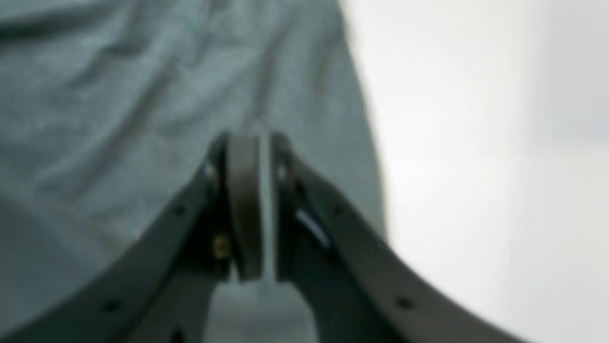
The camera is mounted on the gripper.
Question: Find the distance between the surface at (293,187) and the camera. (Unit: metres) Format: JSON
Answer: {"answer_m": 0.095}

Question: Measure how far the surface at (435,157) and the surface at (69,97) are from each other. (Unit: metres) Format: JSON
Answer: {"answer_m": 0.222}

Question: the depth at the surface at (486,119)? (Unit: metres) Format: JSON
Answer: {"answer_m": 0.226}

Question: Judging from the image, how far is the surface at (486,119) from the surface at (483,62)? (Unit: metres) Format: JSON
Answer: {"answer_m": 0.037}

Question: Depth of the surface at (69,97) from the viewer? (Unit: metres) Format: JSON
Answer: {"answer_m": 0.200}

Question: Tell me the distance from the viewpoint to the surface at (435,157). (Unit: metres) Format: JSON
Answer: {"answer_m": 0.218}

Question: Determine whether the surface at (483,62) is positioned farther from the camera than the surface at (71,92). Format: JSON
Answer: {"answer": true}

